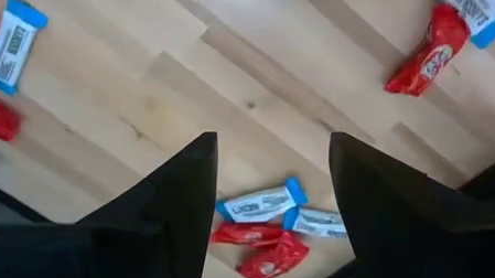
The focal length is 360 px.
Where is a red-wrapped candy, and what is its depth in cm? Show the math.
Pixel: (447, 35)
Endpoints: (406, 94), (458, 12)
Apparent span = √((458 - 406)² + (94 - 12)²) = 97 px
Physical span ≈ 7.2 cm
Distance from the camera = focal length · physical span / apparent span = 360 · 7.2 / 97 = 26.7 cm
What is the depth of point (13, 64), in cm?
33.5
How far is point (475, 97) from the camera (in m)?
0.304
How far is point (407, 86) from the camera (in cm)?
29.2
